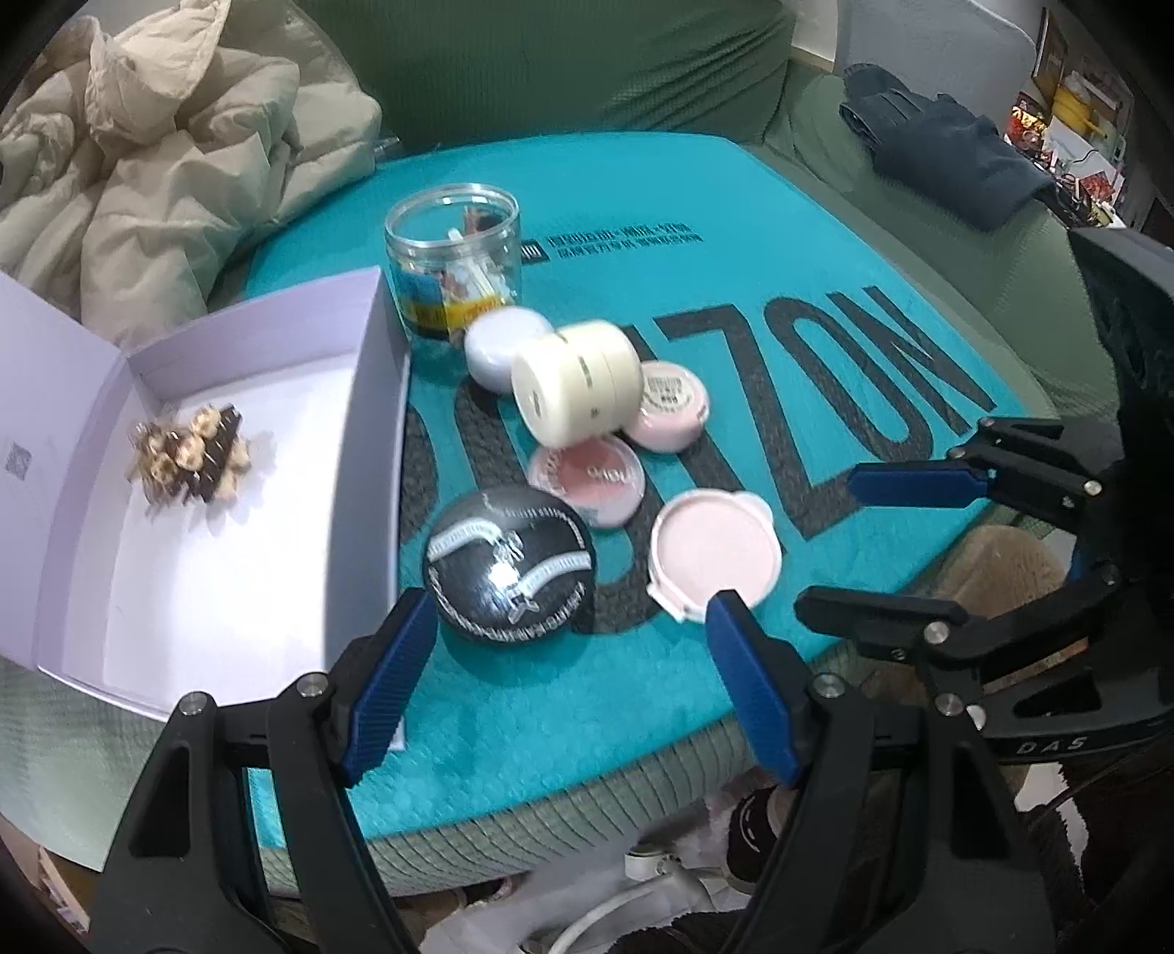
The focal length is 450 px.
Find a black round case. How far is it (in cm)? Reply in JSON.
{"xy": [508, 566], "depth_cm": 16.1}
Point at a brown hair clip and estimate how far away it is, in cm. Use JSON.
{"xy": [193, 453], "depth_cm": 16.5}
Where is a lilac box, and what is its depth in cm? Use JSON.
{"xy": [367, 382], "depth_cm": 17.9}
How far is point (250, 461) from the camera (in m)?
0.21
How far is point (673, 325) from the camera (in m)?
0.28
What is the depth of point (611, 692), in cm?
16.5
